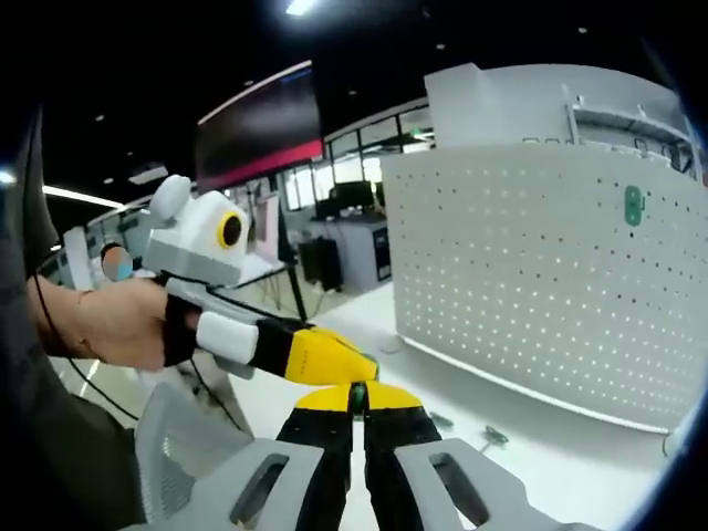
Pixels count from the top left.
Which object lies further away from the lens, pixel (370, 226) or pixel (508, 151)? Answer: Of the two, pixel (370, 226) and pixel (508, 151), the farther is pixel (370, 226).
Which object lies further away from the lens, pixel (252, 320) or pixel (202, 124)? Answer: Of the two, pixel (252, 320) and pixel (202, 124), the farther is pixel (202, 124).
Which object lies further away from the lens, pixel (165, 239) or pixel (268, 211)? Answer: Of the two, pixel (165, 239) and pixel (268, 211), the farther is pixel (268, 211).
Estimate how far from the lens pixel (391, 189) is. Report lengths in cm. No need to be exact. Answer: Pixel (391, 189) appears at a camera distance of 39 centimetres.
